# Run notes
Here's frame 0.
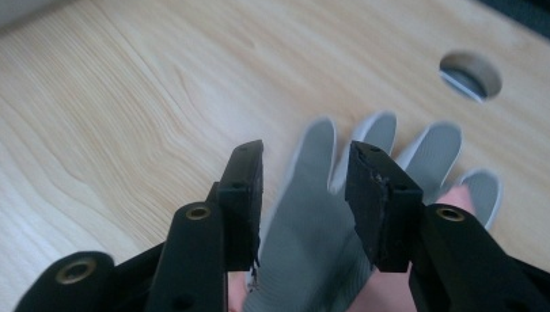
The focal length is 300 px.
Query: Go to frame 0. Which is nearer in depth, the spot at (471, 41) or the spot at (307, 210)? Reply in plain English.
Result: The spot at (307, 210).
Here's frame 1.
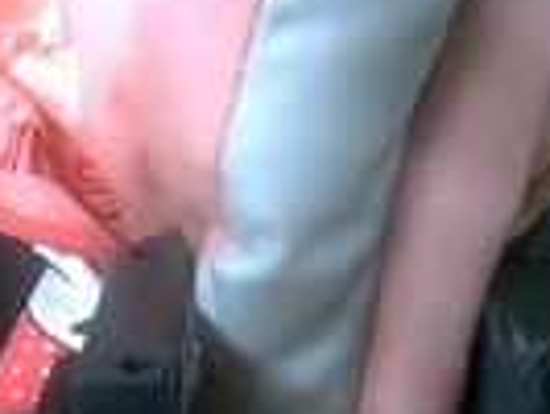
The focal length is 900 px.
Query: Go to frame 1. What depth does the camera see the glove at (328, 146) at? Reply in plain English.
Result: The depth is 7.7 cm.
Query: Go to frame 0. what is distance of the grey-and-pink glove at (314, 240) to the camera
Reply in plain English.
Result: The camera is 13.6 cm from the grey-and-pink glove at (314, 240).
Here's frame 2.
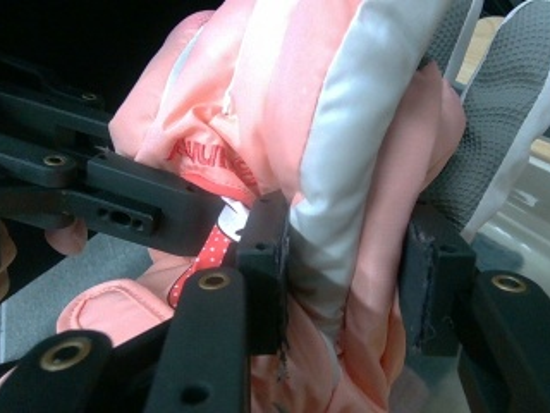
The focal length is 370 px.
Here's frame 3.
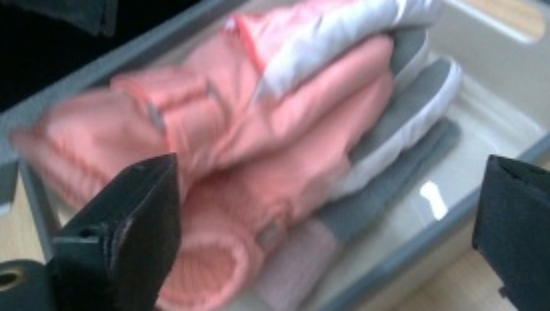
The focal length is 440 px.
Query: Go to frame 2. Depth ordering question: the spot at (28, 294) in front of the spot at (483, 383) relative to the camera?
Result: no
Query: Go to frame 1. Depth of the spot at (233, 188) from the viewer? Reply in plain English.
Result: About 7.9 cm.
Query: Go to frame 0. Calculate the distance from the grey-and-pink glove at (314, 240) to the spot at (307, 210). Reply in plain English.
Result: About 1.5 cm apart.
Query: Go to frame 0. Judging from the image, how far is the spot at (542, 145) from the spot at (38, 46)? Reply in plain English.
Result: That's roughly 37.7 cm.
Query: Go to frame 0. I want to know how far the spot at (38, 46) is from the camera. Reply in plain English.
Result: I'd say 22.1 cm.
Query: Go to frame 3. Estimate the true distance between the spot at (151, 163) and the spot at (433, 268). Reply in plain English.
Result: Estimated: 16.1 cm.
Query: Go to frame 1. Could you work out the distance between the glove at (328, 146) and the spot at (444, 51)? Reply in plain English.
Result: Around 1.5 cm.
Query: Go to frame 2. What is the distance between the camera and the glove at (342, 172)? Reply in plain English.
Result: 7.4 cm or so.
